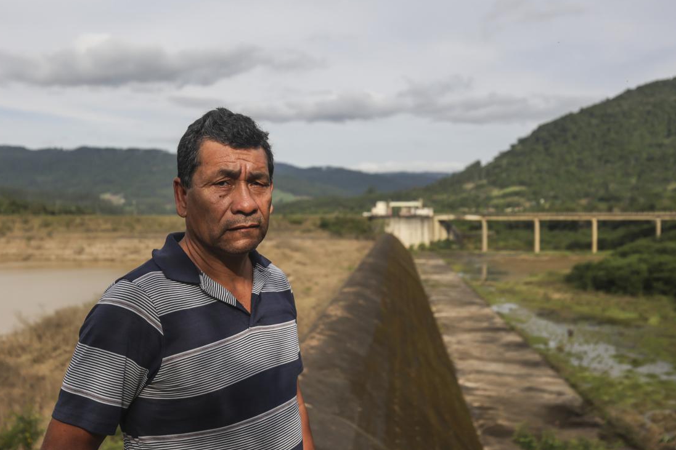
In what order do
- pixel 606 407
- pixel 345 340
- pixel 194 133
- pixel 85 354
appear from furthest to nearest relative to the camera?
pixel 606 407
pixel 345 340
pixel 194 133
pixel 85 354

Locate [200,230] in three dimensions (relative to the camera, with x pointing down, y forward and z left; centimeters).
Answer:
(2, 165, 40)

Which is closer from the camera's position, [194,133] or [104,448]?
[194,133]

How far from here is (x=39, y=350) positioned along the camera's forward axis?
9.69 meters

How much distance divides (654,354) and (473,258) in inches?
1128

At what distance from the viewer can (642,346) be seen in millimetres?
13248

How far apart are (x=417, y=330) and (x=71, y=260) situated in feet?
106

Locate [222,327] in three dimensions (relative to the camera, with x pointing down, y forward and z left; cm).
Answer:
(28, 155, 32)

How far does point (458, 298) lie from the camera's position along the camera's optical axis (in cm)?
1835

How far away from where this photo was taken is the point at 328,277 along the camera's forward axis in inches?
750

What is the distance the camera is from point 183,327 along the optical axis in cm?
146

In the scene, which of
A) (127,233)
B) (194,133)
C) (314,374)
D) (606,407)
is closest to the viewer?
(194,133)

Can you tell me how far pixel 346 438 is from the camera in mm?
3073

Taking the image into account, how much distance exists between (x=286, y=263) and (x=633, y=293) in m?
13.7

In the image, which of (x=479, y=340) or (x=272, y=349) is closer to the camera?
(x=272, y=349)

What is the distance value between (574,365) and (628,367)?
1.16 metres

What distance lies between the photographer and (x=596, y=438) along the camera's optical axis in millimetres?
7351

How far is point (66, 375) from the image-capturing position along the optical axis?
129 cm

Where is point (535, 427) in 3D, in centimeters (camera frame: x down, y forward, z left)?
(274, 755, -267)

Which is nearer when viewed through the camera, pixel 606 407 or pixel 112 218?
pixel 606 407

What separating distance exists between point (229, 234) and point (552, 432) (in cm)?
695

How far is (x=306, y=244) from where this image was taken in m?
34.9

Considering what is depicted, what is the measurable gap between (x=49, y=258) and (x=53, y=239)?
3886 millimetres
